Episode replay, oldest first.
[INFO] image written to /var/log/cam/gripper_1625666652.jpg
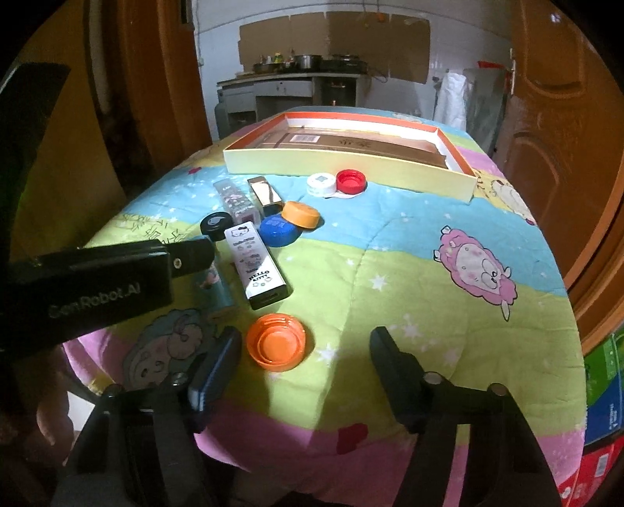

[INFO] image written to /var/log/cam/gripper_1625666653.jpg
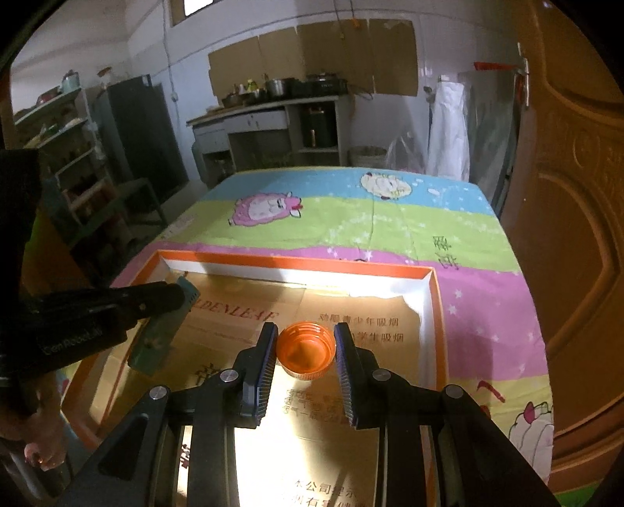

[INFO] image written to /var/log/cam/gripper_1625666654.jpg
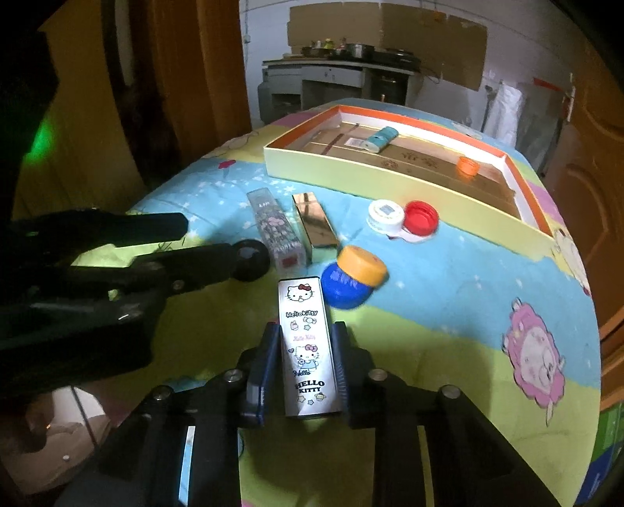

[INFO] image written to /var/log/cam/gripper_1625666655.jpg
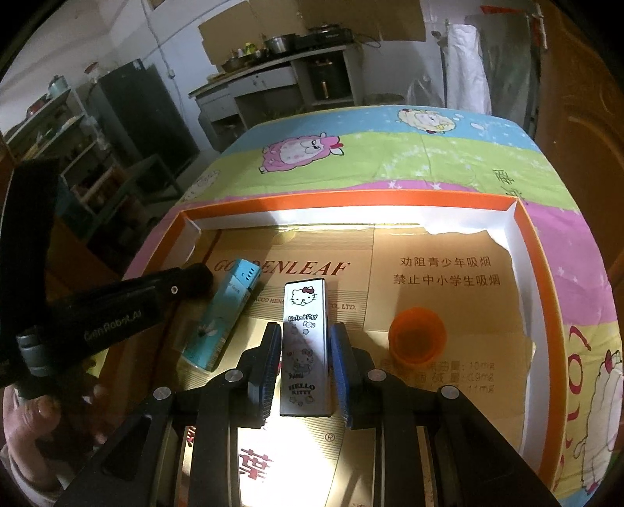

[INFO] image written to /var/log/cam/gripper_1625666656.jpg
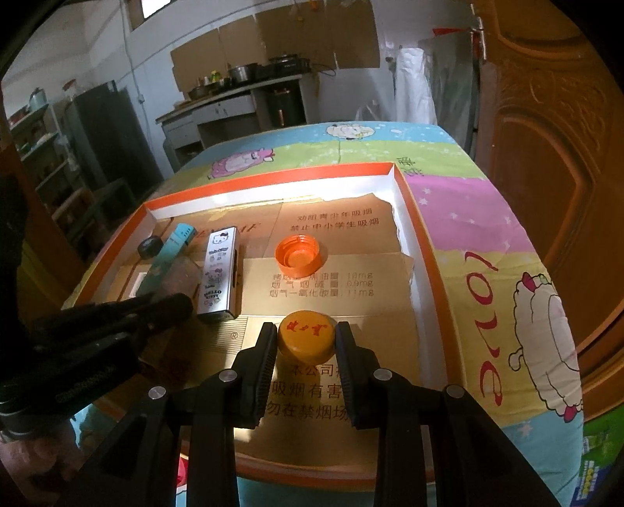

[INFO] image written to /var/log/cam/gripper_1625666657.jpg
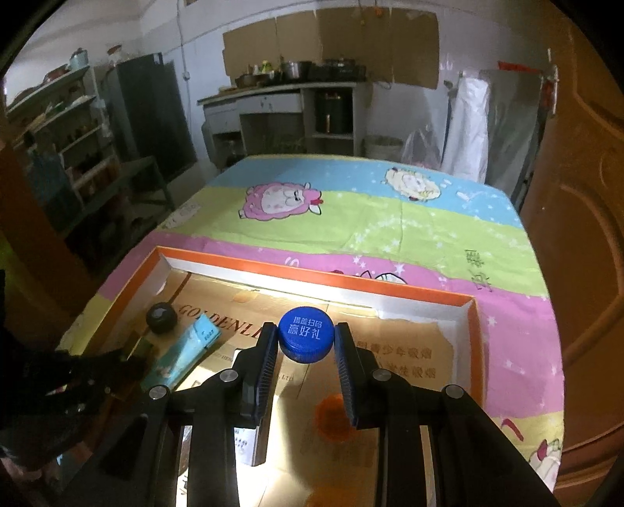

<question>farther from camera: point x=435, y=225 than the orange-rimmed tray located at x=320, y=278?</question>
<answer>Yes.</answer>
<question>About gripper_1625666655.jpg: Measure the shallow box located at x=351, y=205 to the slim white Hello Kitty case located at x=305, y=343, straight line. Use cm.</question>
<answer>10.3 centimetres.</answer>
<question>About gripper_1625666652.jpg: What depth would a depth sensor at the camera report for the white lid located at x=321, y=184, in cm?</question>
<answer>22.6 centimetres.</answer>
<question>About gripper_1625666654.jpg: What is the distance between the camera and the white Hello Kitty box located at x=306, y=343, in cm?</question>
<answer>11.2 centimetres.</answer>
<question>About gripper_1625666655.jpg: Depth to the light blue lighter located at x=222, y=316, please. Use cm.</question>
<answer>14.6 centimetres.</answer>
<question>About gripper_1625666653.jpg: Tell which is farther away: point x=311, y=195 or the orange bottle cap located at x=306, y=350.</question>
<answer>Point x=311, y=195.</answer>
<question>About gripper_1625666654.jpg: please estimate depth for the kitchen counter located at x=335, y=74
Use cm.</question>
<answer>130.5 centimetres.</answer>
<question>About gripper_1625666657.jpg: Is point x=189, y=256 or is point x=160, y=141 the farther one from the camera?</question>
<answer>Point x=160, y=141.</answer>
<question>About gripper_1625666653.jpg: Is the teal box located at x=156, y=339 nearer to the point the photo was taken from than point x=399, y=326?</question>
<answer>Yes.</answer>
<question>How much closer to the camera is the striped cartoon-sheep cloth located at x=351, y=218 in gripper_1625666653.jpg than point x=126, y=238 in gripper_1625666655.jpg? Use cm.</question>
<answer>116.2 centimetres.</answer>
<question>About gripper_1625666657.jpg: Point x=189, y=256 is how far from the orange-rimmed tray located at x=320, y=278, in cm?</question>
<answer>13.0 centimetres.</answer>
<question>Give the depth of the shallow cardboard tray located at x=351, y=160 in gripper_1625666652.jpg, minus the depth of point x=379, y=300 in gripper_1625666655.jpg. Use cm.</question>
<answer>9.2 centimetres.</answer>
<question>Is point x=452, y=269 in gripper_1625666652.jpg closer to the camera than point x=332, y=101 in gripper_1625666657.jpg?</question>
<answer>Yes.</answer>
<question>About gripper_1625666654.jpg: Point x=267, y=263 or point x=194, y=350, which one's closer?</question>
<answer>Point x=194, y=350.</answer>
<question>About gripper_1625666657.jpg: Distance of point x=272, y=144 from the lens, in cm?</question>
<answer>167.4 centimetres.</answer>
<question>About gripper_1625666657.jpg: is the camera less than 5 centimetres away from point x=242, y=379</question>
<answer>No.</answer>
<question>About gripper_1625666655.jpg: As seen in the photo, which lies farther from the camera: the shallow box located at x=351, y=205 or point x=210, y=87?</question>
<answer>Point x=210, y=87.</answer>
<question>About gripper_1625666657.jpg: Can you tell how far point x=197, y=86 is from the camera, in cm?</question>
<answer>178.3 centimetres.</answer>
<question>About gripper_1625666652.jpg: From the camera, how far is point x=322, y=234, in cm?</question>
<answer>18.8 centimetres.</answer>
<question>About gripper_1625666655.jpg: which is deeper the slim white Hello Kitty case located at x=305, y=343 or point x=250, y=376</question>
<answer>The slim white Hello Kitty case located at x=305, y=343.</answer>
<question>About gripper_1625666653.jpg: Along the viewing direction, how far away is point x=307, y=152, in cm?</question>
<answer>151.4 centimetres.</answer>
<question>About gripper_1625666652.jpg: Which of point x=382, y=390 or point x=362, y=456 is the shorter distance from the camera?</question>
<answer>Point x=362, y=456.</answer>
